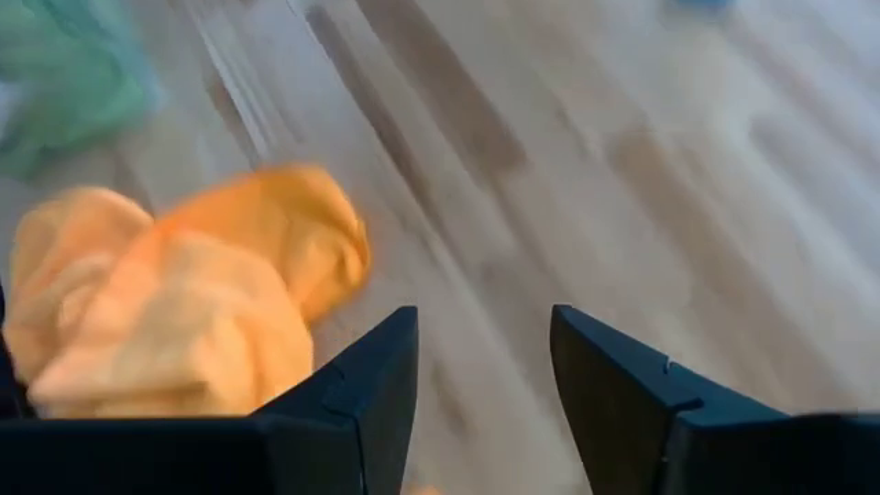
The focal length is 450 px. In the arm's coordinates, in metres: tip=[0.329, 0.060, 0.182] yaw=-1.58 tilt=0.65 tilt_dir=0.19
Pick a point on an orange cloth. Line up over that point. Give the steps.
Orange cloth: at (162, 307)
Where the gripper would land: (508, 357)
Gap right in the picture ≈ -0.218 m
Gap up in the picture ≈ 0.030 m
Picture right, in the arm's axes = (cos(yaw), sin(yaw)) = (cos(-1.58), sin(-1.58)) = (-0.009, -1.000)
Picture up, in the arm's axes = (-sin(yaw), cos(yaw)) = (1.000, -0.009)
Move = gap right × picture right + gap up × picture up = -0.218 × (-0.009, -1.000) + 0.030 × (1.000, -0.009) = (0.032, 0.218) m
New position = tip + move = (0.329, 0.060) + (0.032, 0.218) = (0.361, 0.278) m
Length of the move = √(0.032² + 0.218²) = 0.220 m
Lined up before moving (within 0.02 m)? 0.220 ≥ 0.02, so no
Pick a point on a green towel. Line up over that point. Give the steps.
Green towel: at (72, 59)
Where the gripper would land: (508, 357)
Gap right in the picture ≈ -0.307 m
Gap up in the picture ≈ 0.208 m
Picture right, in the arm's axes = (cos(yaw), sin(yaw)) = (cos(-1.58), sin(-1.58)) = (-0.009, -1.000)
Picture up, in the arm's axes = (-sin(yaw), cos(yaw)) = (1.000, -0.009)
Move = gap right × picture right + gap up × picture up = -0.307 × (-0.009, -1.000) + 0.208 × (1.000, -0.009) = (0.211, 0.305) m
New position = tip + move = (0.329, 0.060) + (0.211, 0.305) = (0.540, 0.365) m
Length of the move = √(0.211² + 0.305²) = 0.371 m
Lined up before moving (within 0.02 m)? 0.371 ≥ 0.02, so no
